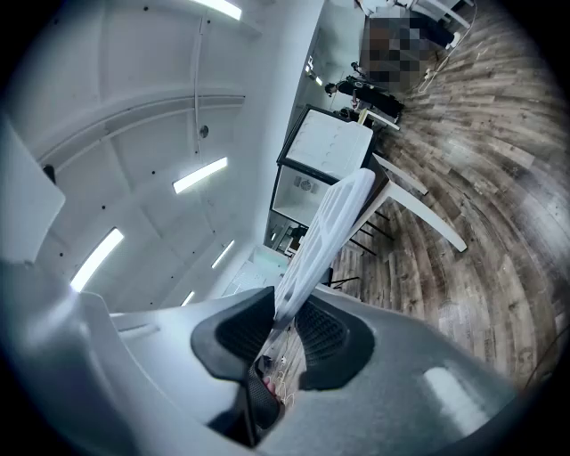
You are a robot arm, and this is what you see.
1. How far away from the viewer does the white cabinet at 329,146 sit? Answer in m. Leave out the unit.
0.63
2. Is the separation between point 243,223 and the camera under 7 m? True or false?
True.
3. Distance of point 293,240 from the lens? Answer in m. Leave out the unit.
1.12
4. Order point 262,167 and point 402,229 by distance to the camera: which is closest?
point 402,229
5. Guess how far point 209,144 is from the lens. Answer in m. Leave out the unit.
2.47
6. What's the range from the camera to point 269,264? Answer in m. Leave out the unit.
5.30
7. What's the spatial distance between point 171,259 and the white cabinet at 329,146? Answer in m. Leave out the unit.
4.39
